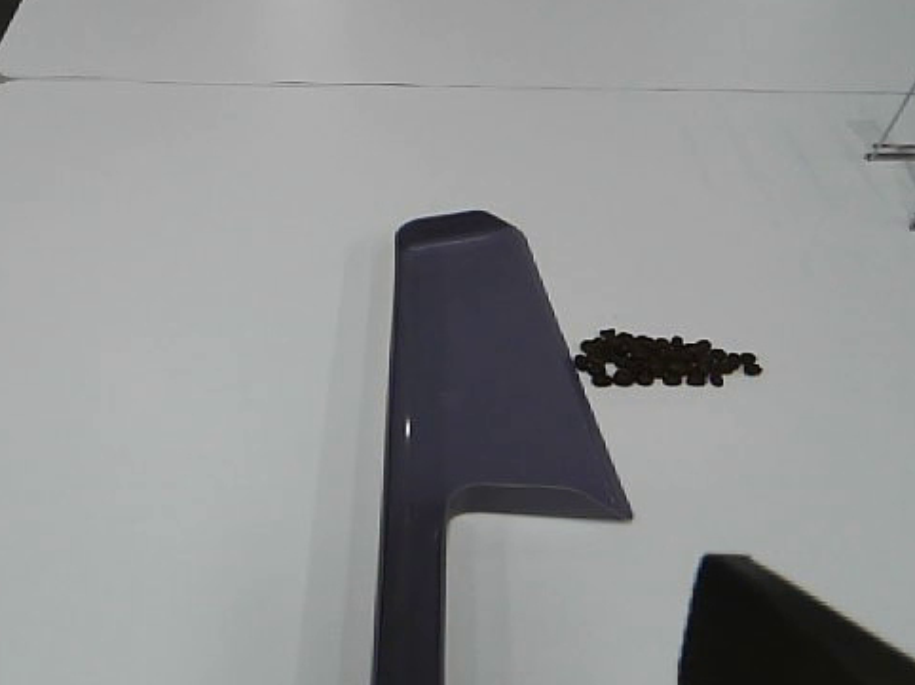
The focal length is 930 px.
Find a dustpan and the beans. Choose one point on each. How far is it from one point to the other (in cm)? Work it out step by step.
Dustpan: pixel (469, 403), depth ≈ 47.4 cm
Beans: pixel (667, 359), depth ≈ 50.4 cm
Offset across the image ≈ 11.2 cm
Depth offset = 50.4 - 47.4 = 3.0 cm
Straight-line distance = sqrt(offset across the image^2 + depth offset^2) = sqrt(11.2^2 + 3.0^2) = 11.6 cm
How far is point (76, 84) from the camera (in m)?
0.69
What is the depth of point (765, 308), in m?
0.54
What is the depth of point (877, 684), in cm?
8.7
